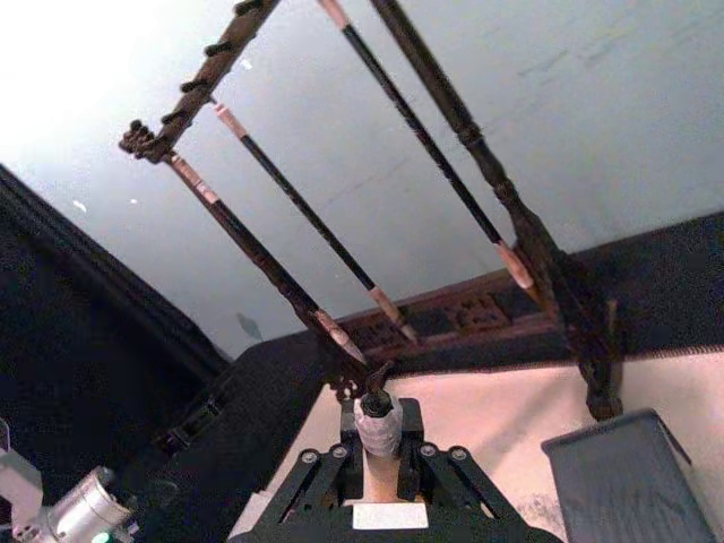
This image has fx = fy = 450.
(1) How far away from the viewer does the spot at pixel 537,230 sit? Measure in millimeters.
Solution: 274 mm.
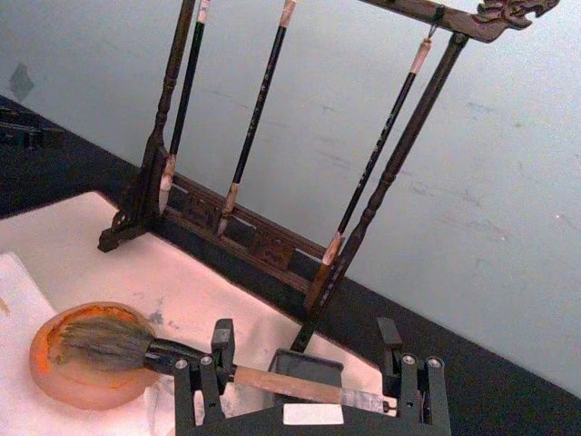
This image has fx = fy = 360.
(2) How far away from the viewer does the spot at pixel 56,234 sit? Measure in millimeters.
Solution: 417 mm.
